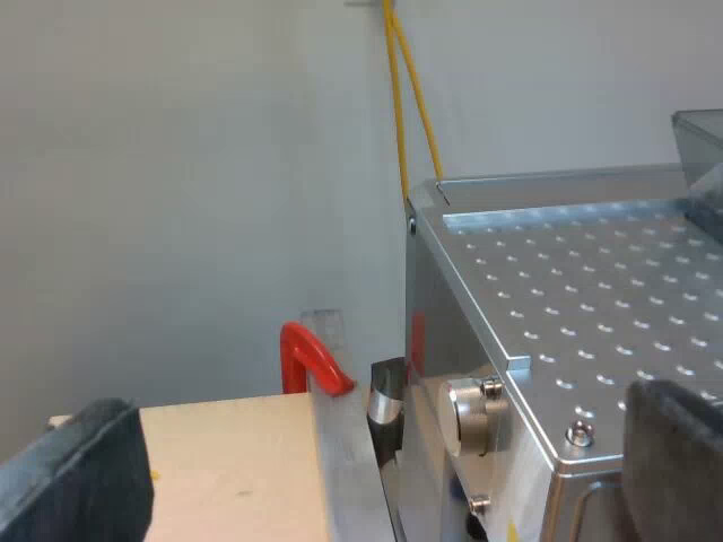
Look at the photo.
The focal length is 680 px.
> What's the as-the-crow-flies distance from the spot at (x=69, y=462) to the spot at (x=251, y=347)? I need it in inches. Number only.
36.3
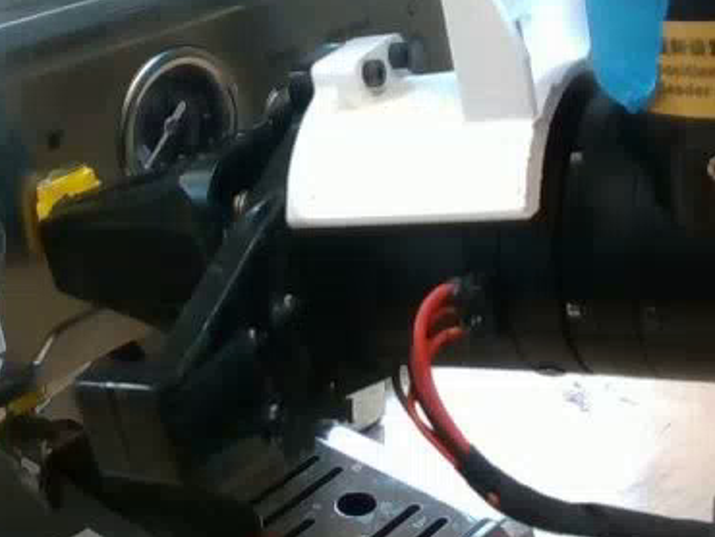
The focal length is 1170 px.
> What's the as-the-crow-flies distance from the spot at (x=254, y=55) to the spot at (x=572, y=385)? I need it in inches. Number only.
16.7
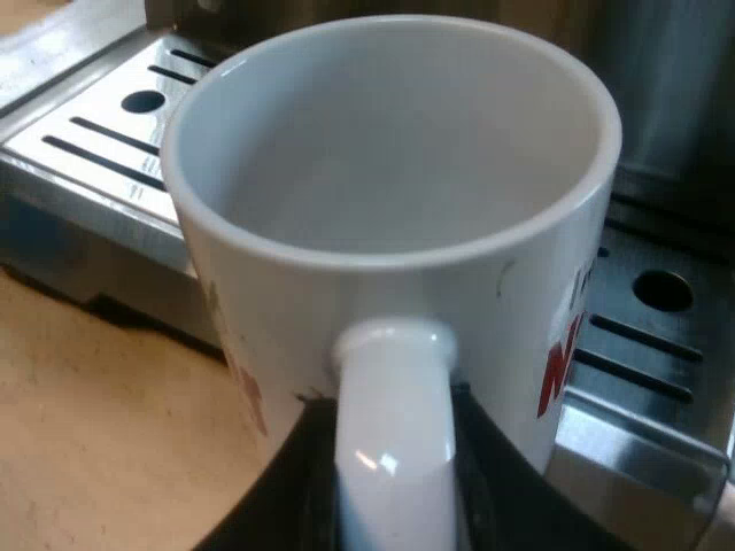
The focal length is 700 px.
> What's the as-the-crow-flies distance from the mug located at (x=391, y=171) to the spot at (x=608, y=331)? I need it in inches. Number only.
4.0
